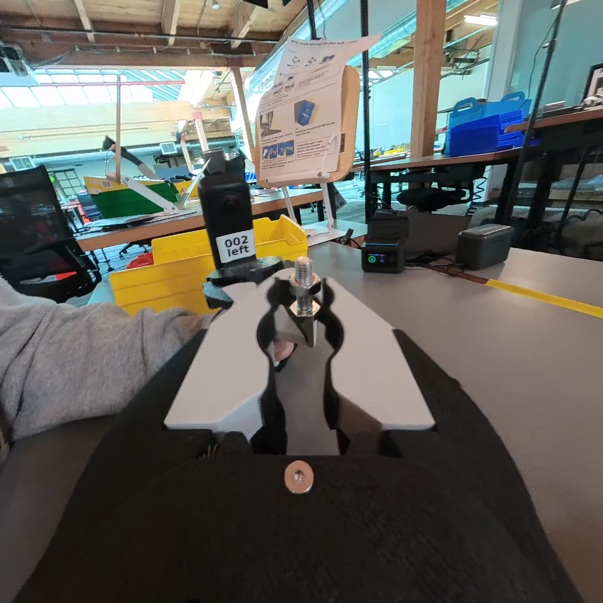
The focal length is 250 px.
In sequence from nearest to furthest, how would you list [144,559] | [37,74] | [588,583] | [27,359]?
[144,559], [588,583], [27,359], [37,74]

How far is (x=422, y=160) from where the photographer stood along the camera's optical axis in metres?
1.715

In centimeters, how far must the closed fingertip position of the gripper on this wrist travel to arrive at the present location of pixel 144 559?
12.8

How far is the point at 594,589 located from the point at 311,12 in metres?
1.124

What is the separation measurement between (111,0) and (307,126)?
5677 millimetres

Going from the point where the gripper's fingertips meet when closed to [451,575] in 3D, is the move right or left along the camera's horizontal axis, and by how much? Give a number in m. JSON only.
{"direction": "right", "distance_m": 0.023}

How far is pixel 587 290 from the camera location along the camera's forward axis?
332 mm

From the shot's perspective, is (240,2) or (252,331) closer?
(252,331)

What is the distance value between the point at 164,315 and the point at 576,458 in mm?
360

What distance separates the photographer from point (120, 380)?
0.245 meters

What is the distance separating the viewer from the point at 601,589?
120 mm

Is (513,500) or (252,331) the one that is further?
(252,331)

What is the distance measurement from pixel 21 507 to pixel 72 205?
21.609 feet

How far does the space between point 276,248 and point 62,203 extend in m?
6.611

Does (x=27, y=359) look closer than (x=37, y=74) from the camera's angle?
Yes

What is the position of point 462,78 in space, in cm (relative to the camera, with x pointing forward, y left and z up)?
(393.2, -250.2, 345.9)

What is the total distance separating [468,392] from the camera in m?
0.224

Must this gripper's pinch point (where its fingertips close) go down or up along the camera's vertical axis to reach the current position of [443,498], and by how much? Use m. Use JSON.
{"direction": "down", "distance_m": 0.050}

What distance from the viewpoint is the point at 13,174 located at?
1.305 m

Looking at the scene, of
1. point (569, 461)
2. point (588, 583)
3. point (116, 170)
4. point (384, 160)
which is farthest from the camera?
point (384, 160)

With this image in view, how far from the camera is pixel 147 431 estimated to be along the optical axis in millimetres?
62

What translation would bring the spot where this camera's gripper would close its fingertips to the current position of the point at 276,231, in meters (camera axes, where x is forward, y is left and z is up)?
(0.410, 0.055, 0.142)

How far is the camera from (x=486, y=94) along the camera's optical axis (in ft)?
9.778

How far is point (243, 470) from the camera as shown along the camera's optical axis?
2.02 inches

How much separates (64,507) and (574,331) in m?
0.490

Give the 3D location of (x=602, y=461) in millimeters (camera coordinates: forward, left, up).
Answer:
(165, -196, -104)

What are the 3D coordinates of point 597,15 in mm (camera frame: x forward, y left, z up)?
(2186, -2555, 2471)
